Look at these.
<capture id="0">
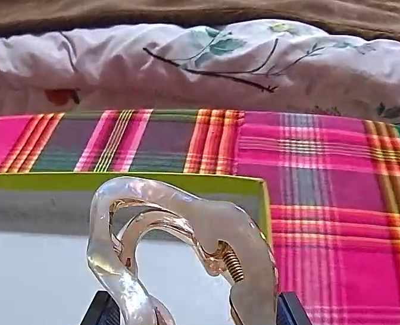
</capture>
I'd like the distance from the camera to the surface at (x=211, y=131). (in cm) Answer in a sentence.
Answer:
It's 26.3 cm away.
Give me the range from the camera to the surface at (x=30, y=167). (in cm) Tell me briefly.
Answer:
About 24.6 cm from the camera.
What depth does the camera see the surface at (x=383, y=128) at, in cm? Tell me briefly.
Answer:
Maybe 26.2 cm.
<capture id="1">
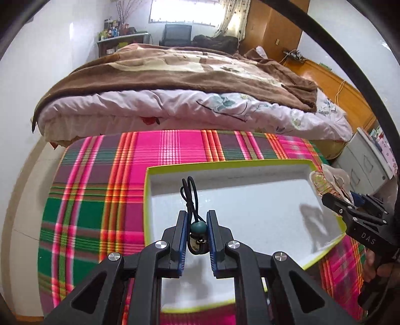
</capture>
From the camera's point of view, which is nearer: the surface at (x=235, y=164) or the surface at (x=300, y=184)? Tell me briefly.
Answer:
The surface at (x=235, y=164).
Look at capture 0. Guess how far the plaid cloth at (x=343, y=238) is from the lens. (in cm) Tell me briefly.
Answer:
Estimated at 19.1 cm.
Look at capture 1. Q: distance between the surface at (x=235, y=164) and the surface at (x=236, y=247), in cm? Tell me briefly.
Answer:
Best guess: 13.7 cm.
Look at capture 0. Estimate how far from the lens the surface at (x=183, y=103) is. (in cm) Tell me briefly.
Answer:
Maybe 52.2 cm.
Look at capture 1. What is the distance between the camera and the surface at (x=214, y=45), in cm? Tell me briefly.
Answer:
158.1 cm.
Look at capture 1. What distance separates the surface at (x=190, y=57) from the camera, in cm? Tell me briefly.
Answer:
Maybe 83.8 cm.
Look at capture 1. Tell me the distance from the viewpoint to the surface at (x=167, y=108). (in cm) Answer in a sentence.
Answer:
Its depth is about 46.0 cm.
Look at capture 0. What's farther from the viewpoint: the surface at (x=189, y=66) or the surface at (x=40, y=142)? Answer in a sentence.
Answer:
That would be the surface at (x=189, y=66).
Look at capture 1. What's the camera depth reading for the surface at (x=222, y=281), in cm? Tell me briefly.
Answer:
13.0 cm, roughly.
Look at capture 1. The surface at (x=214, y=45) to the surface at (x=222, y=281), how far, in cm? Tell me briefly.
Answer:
About 242.7 cm, straight-line.
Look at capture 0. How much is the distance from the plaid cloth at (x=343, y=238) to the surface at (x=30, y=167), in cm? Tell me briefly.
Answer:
Straight line: 21.4 cm.
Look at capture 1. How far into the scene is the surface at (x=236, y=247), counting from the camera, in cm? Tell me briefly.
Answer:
Looks like 7.1 cm.
